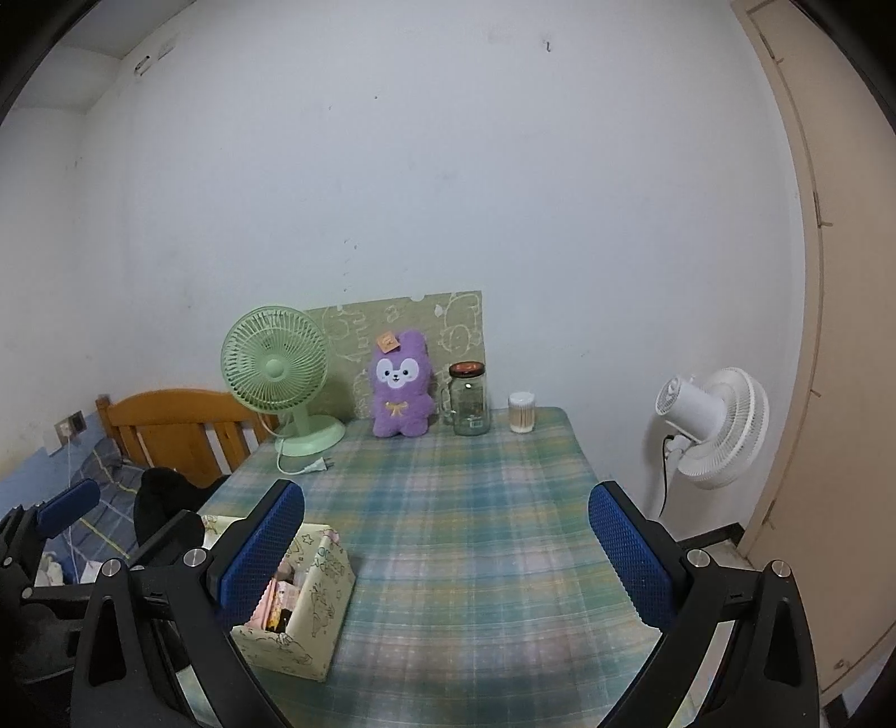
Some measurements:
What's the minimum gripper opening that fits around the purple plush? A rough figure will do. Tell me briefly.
Close to 121 mm.
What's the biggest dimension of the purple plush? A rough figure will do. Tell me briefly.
Best guess, 216 mm.
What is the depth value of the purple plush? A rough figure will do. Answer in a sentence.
It's about 704 mm away.
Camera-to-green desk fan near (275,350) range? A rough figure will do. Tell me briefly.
574 mm.
